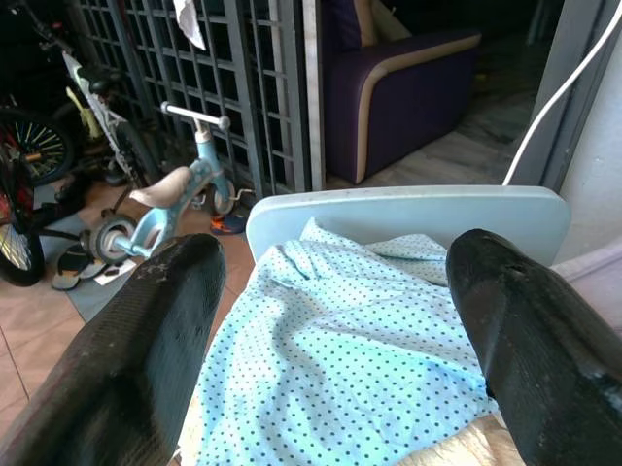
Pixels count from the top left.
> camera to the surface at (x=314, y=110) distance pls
1.274 meters
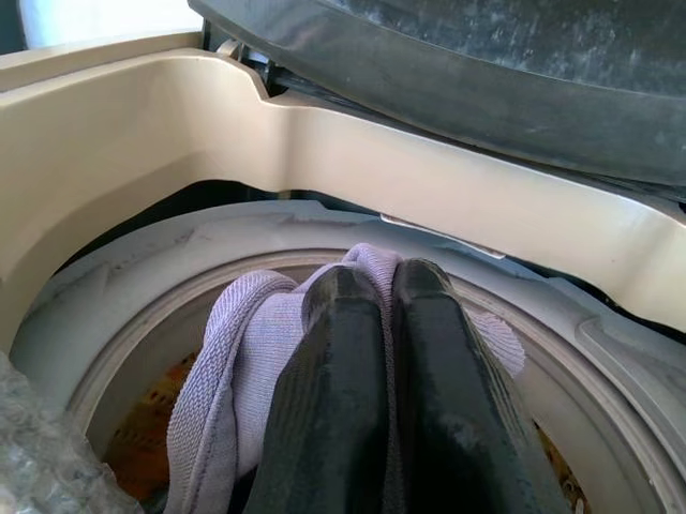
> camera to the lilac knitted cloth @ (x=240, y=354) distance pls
0.098 meters
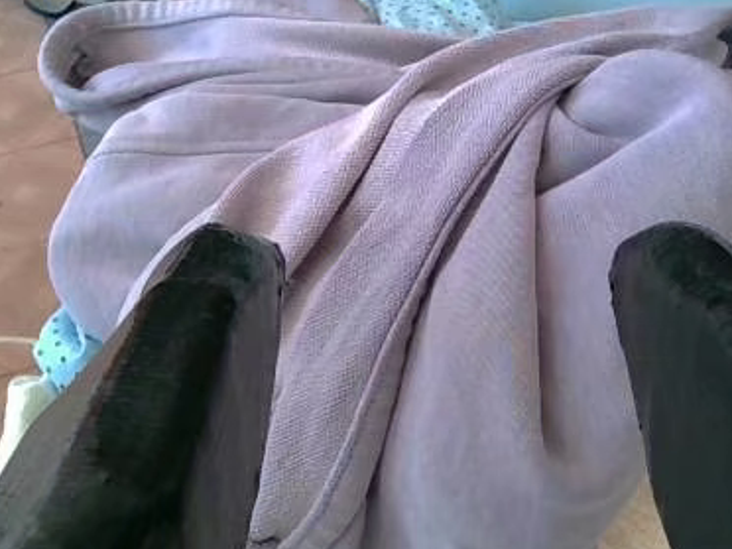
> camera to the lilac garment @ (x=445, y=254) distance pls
0.189 meters
